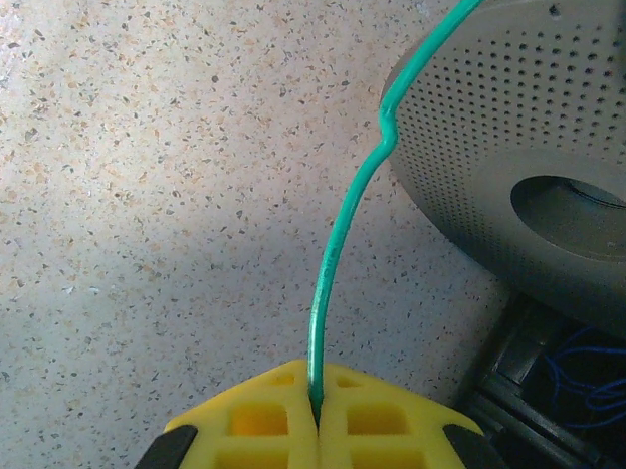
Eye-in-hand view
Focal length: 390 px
depth check: point <171, 184> vs the grey reel at pixel <472, 111>, which is farther Answer: Point <171, 184>.
Quick one: depth of point <152, 215>? Answer: Around 19.9 centimeters.
Check whether the distance from the camera to point <217, 139> exceeds 10 centimeters. (yes/no) Answer: Yes
For this image, is the camera closer to point <241, 310> or not, when compared with point <59, 212>? (yes/no) Answer: No
Distance of point <73, 275> from the lens? Answer: Estimated at 18.8 centimeters.
Checking: how far is the grey reel at pixel <472, 111> from point <73, 275>? Answer: About 19.5 centimeters.
